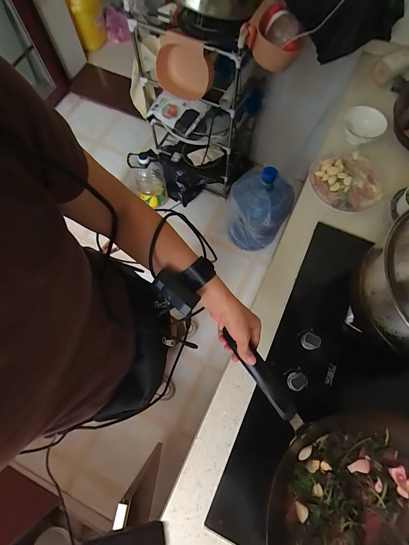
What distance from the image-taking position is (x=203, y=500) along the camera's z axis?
56.0 cm

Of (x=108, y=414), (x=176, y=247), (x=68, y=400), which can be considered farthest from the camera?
(x=108, y=414)

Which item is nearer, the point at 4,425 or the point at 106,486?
the point at 4,425

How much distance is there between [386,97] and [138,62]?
90.4cm

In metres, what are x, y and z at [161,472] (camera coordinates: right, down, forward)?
(-0.159, 0.730, 1.035)

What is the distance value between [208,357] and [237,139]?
40.62 inches

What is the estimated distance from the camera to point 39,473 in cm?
116.7

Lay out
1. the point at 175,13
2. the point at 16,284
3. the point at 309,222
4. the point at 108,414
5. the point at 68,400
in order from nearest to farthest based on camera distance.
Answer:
the point at 16,284 < the point at 68,400 < the point at 108,414 < the point at 309,222 < the point at 175,13

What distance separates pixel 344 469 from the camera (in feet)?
1.62

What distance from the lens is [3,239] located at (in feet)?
0.65

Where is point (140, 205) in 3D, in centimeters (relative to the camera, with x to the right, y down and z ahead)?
(-9.4, -9.9, 41.6)

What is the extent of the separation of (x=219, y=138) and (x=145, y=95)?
370 mm

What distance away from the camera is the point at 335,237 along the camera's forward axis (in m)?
0.79

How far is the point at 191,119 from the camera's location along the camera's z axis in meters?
1.26

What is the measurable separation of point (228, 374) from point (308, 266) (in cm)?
43.8

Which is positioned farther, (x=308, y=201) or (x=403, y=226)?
(x=308, y=201)

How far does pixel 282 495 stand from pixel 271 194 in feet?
3.54

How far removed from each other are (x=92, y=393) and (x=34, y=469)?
112.9 centimetres

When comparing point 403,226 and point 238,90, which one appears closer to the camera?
point 403,226

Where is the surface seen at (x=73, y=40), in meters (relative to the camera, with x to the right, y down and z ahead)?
(-0.868, -1.537, 1.875)

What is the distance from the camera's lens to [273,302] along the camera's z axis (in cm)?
69.7

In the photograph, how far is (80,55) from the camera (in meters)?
1.94

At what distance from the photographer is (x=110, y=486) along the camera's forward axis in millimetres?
1195
